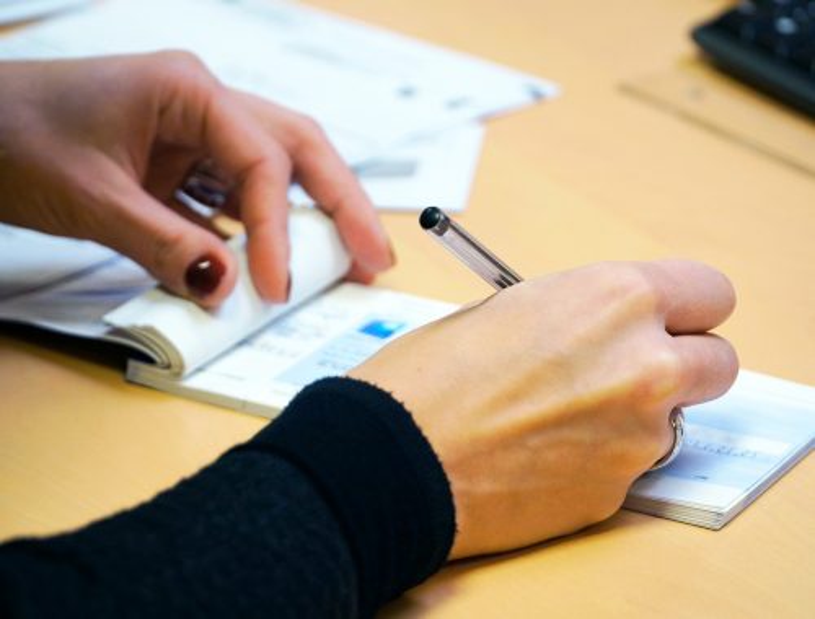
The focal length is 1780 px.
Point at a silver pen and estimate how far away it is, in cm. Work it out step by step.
Location: (468, 250)
Opposite edges: (422, 212), (512, 284)
Apparent size = √((512 − 422)² + (284 − 212)²) = 115 px
Real size ≈ 3.2 cm
Depth = focal length × real size / apparent size = 1780 × 3.2 / 115 = 49.5 cm
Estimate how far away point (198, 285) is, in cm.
54.1
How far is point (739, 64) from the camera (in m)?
0.70
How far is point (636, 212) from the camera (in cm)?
62.2
